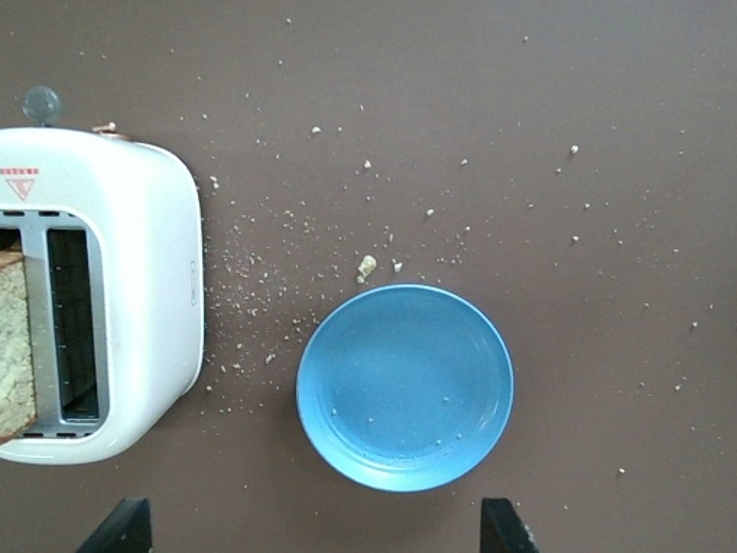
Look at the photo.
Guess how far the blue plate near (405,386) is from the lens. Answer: Somewhere near 52.9 cm.
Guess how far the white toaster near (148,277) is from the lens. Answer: Somewhere near 37.0 cm.
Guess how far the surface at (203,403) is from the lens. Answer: Somewhere near 52.7 cm.
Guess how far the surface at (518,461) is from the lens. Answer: Somewhere near 54.9 cm.
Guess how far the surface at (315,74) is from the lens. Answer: Somewhere near 49.2 cm.
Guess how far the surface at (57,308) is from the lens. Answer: Somewhere near 35.7 cm.
